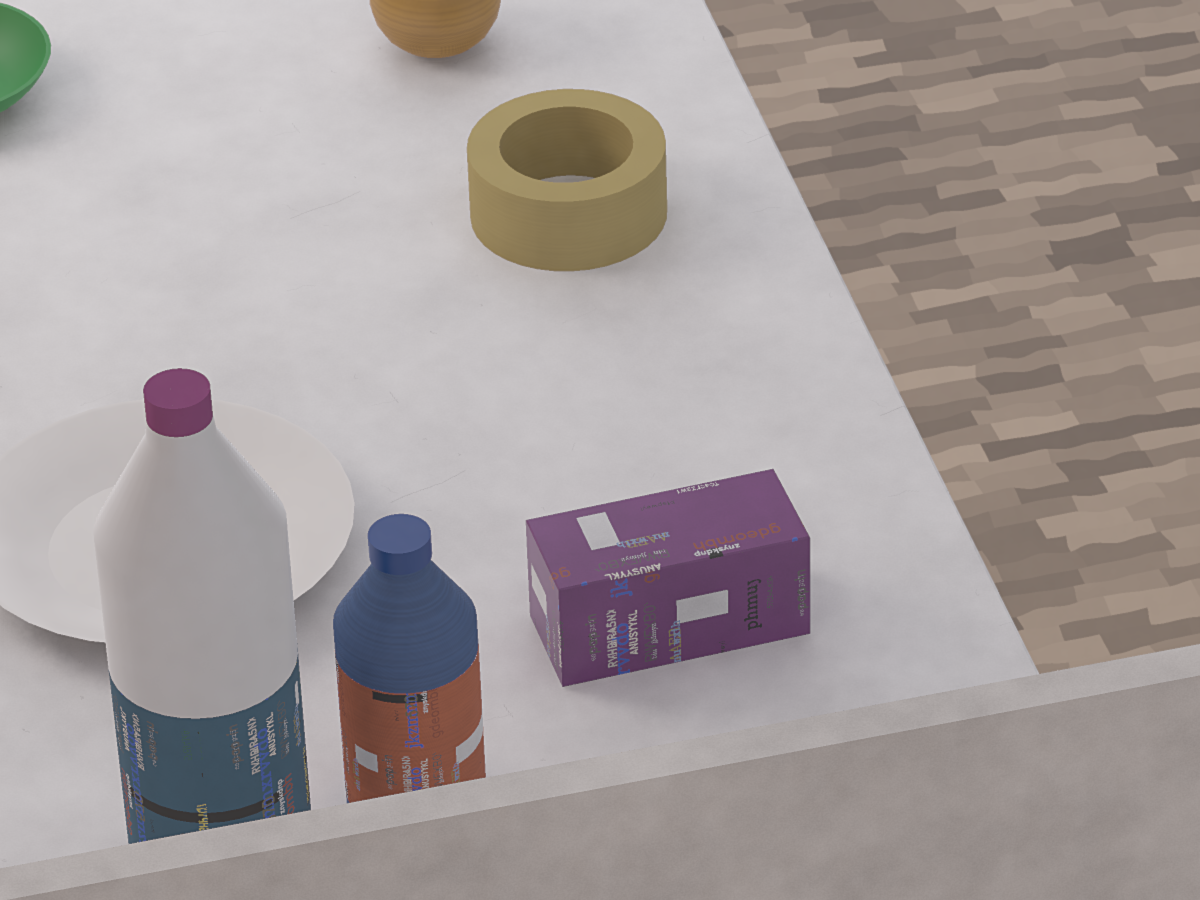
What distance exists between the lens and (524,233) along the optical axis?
2.817 metres

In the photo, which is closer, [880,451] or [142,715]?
[142,715]

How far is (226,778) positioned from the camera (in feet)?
7.612

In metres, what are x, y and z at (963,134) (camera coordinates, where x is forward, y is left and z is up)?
(4.456, -0.322, 0.280)

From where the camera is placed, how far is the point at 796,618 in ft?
8.405

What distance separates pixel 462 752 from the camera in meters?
2.423

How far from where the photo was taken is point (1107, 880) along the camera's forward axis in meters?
2.255

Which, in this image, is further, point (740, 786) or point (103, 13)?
point (103, 13)

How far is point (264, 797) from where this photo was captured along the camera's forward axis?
233.8 centimetres

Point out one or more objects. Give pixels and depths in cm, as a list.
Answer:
- bottle [407,670]: 237.6 cm

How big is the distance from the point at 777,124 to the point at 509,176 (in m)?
1.677

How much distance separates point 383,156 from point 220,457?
697mm

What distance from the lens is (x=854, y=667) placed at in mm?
2550

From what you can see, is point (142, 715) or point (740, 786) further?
point (142, 715)

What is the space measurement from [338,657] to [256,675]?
11.1 cm

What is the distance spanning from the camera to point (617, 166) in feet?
9.455

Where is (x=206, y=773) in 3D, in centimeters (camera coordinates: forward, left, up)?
(231.6, 18.1, -14.9)

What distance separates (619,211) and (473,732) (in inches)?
18.78
